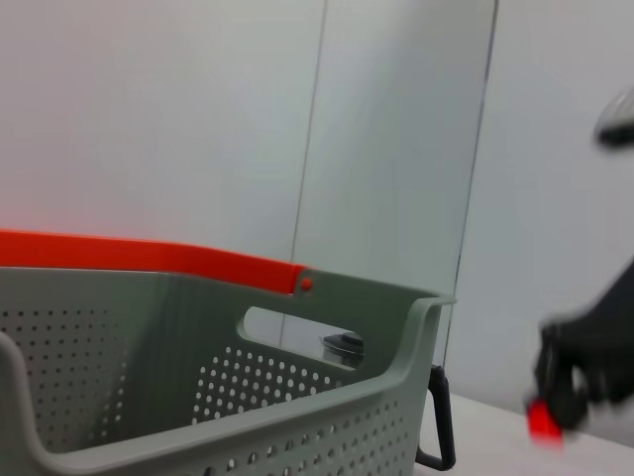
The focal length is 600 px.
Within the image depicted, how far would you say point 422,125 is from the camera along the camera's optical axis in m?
0.826

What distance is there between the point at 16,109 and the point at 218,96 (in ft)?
0.591

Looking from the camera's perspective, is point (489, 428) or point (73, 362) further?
point (489, 428)

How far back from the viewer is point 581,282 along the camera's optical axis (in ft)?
2.853

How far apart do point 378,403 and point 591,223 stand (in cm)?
69.7

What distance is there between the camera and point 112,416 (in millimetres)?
460

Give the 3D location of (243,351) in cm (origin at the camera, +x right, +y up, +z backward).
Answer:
(-5.1, -8.4, -46.0)

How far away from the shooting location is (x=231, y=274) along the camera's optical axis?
0.470 meters

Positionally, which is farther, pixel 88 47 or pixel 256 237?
pixel 256 237

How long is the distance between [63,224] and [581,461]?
1.995 ft

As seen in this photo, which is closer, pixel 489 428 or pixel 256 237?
pixel 256 237

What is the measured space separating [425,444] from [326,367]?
11.55 inches

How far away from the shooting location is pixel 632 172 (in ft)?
2.773

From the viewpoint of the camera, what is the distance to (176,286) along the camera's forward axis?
18.89 inches

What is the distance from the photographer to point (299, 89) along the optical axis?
61.9 centimetres

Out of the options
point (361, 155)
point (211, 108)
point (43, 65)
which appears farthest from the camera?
point (361, 155)

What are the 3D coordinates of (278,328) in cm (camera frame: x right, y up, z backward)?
(-3.4, -9.3, -64.4)

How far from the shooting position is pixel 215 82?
53.0 cm

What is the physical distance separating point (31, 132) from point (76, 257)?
8.9 cm

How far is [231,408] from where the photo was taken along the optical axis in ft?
1.507

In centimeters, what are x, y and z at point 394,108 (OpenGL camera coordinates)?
(10.7, 16.9, -76.6)

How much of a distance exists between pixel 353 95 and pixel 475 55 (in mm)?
333

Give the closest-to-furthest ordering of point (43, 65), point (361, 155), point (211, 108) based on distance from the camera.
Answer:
point (43, 65), point (211, 108), point (361, 155)
